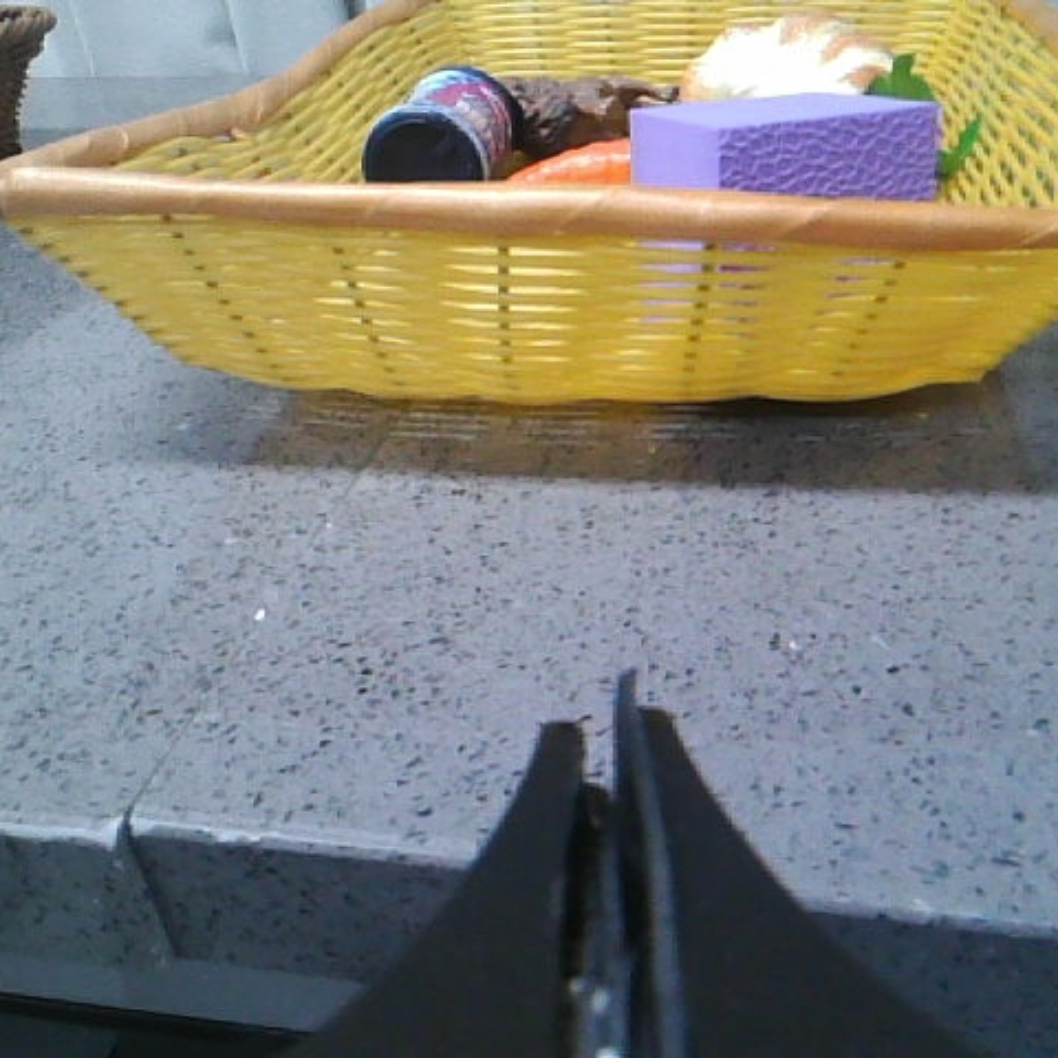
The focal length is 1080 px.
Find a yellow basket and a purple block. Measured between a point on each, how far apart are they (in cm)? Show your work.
Yellow basket: at (221, 219), depth ≈ 24.0 cm
Purple block: at (794, 144), depth ≈ 25.7 cm
Gap in the image plane ≈ 13.1 cm
Depth gap = 25.7 - 24.0 = 1.7 cm
Straight-line distance = sqrt(gap in the image plane^2 + depth gap^2) = sqrt(13.1^2 + 1.7^2) = 13.2 cm
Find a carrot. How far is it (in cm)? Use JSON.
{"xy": [598, 164], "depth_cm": 42.5}
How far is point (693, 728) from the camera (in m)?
0.21
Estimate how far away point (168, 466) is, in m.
0.30
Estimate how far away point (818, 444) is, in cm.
29.1
